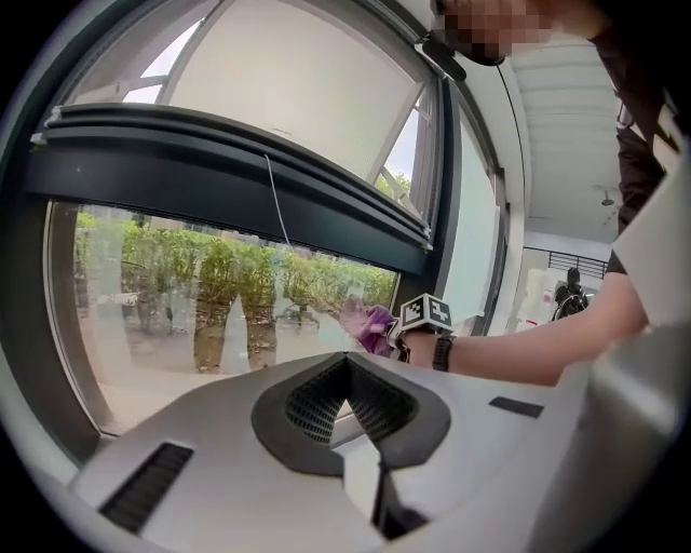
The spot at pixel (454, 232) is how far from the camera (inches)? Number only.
15.0
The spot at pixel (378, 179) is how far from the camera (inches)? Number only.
22.3
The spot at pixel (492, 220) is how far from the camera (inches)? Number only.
47.7
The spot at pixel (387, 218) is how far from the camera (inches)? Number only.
10.5
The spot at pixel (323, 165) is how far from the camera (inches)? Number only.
7.3
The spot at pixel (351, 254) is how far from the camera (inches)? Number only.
10.3
